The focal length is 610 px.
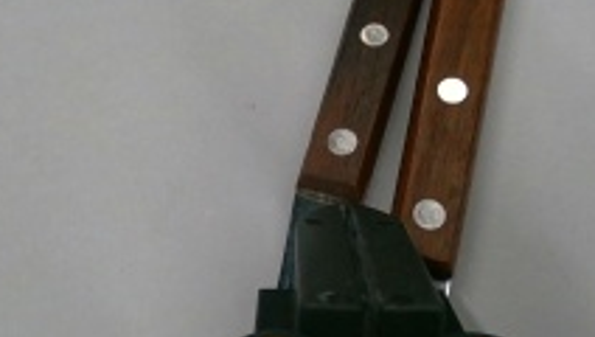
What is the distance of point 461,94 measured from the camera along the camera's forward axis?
12.2cm

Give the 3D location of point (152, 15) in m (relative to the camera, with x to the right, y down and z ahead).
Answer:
(-0.035, -0.036, 0.147)

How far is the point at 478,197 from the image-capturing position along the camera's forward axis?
123 millimetres

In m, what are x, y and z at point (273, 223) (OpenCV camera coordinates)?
(-0.005, 0.011, 0.121)

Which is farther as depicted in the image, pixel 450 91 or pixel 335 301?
pixel 450 91

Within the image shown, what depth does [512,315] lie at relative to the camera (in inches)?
4.41

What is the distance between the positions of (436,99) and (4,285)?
9.2cm

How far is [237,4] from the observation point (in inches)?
5.83

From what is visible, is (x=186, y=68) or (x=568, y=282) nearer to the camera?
(x=568, y=282)

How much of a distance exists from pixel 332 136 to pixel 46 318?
0.07 metres

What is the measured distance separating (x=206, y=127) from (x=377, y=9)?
1.75 inches

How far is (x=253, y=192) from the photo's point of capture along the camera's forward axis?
0.12 m

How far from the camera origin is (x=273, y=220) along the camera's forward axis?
0.12m

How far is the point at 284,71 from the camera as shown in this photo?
13.8 centimetres

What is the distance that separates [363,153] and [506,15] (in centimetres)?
5.5

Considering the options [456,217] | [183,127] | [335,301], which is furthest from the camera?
[183,127]

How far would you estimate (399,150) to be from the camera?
12.8 cm
